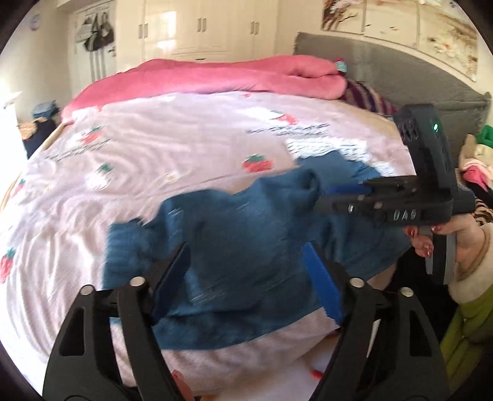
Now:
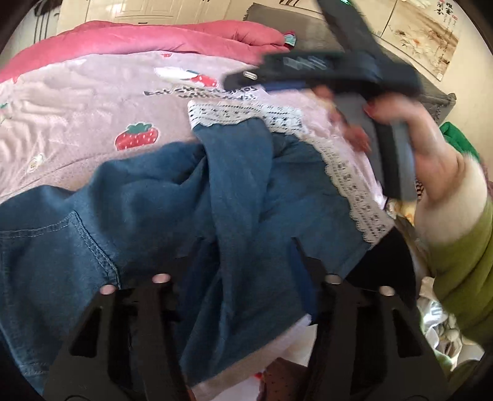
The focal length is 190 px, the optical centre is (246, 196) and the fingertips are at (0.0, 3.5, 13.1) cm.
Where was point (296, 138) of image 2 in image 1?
[363, 163]
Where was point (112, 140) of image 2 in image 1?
[239, 165]
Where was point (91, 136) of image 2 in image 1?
[220, 161]
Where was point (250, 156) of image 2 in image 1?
[339, 177]
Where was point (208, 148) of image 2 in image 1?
[317, 170]
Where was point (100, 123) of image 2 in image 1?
[222, 152]
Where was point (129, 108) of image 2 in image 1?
[241, 143]
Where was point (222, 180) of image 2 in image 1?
[330, 188]
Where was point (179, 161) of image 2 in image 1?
[302, 179]
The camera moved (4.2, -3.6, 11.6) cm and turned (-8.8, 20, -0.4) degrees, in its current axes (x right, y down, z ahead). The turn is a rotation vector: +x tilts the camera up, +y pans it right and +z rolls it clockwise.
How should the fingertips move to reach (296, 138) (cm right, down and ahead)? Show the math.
In image 1: (363, 163)
Lens distortion: too large to triangulate
Estimated depth ~ 27.5 cm
Right of the camera ~ 7.7 cm
Down from the camera ~ -9.0 cm
Offset = (right, down, depth) - fingertips = (7.7, -9.0, 27.5) - (0.0, 3.5, 13.1) = (7.7, -12.5, 14.4) cm
Would the fingertips close on that exact spot? no
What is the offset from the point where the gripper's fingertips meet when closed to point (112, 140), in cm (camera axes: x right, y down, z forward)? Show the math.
In image 1: (239, 165)
Lens distortion: too large to triangulate
Estimated depth ~ 18.3 cm
Right of the camera ~ -16.4 cm
Down from the camera ~ -6.9 cm
Offset = (right, down, depth) - fingertips = (-16.4, -6.9, 18.3) - (0.0, 3.5, 13.1) = (-16.4, -10.4, 5.2) cm
Would the fingertips close on that exact spot? no
